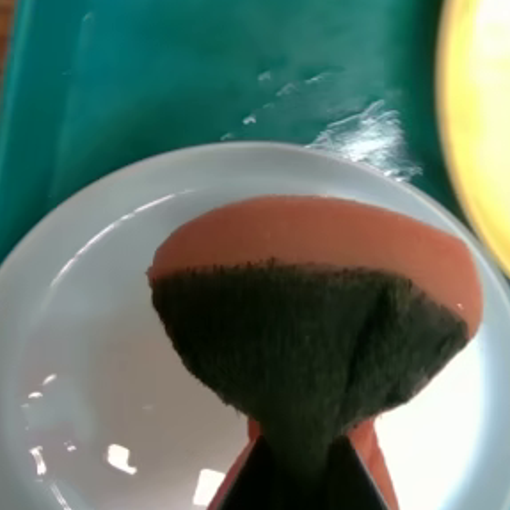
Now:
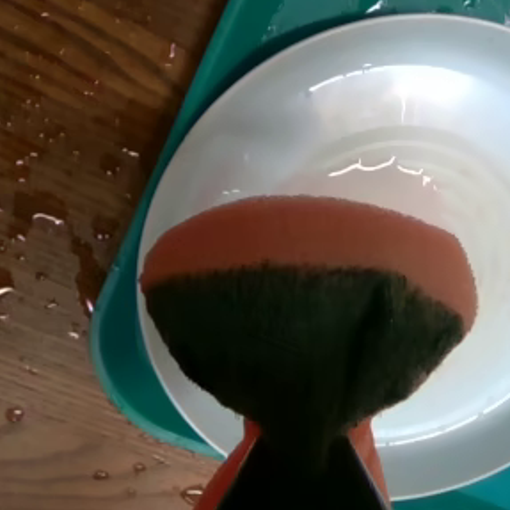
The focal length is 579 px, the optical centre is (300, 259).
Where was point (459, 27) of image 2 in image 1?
[223, 153]
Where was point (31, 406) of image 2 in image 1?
out of view
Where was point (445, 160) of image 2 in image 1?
hidden
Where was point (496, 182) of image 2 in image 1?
hidden
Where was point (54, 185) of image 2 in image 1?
out of view
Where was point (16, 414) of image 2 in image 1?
out of view
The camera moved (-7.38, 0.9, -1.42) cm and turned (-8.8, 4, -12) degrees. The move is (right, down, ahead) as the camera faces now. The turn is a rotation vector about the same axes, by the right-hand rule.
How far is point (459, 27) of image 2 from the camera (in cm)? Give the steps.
In image 1: (223, 153)
Lens distortion: small
Without the rotation = (223, 153) rotated by (8.8, -4, 12) degrees = (212, 37)
Disparity in x = 212 − 459 = -247 px
Pixels from centre = 212 − 300 = -88 px
Depth = (focal length × move right − pixels from centre × move ahead) ÷ disparity = (579 × (-7.38) − (-88) × (-1.42)) ÷ (-247) = (-4273.02 − 124.96) ÷ (-247) = -4397.98 ÷ (-247) = 17.8 cm
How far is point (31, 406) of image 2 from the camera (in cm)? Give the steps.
In image 1: out of view, so can't triangulate
Depth ≈ 23.3 cm
